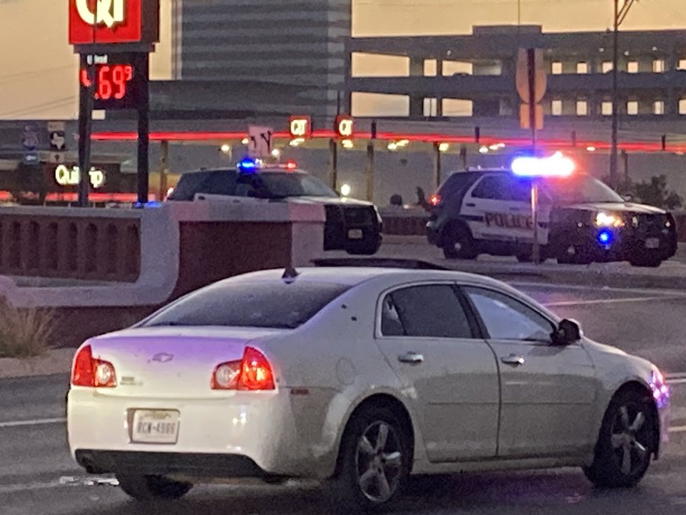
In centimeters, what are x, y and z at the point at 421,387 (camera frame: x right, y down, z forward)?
(46, 76, 1106)

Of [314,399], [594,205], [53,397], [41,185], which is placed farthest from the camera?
[41,185]

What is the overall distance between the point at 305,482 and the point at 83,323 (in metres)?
11.3

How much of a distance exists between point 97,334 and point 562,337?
1198 centimetres

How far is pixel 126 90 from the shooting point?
38.1 meters

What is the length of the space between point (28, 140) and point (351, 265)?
5340 cm

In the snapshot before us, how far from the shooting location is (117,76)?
38.3 metres

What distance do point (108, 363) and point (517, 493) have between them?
293 cm

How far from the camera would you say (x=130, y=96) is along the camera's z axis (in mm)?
37994

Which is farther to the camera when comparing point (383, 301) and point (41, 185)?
point (41, 185)

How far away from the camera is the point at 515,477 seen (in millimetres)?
12815

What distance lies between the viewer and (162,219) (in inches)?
1001

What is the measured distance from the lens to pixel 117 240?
26.6 meters

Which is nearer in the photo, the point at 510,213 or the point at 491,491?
the point at 491,491

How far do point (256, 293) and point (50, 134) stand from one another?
48.8m

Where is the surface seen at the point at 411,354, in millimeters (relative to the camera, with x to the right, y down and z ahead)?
(403, 571, 11070)

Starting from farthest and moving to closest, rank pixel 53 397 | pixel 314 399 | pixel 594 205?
pixel 594 205, pixel 53 397, pixel 314 399

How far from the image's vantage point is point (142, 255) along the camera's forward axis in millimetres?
25343

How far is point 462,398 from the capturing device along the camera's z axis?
11331mm

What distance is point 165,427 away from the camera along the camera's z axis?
10.5 metres

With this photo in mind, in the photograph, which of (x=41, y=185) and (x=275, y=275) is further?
(x=41, y=185)

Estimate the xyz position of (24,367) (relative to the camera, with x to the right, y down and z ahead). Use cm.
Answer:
(-349, 120, 2064)

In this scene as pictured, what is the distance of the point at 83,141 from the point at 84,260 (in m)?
10.3
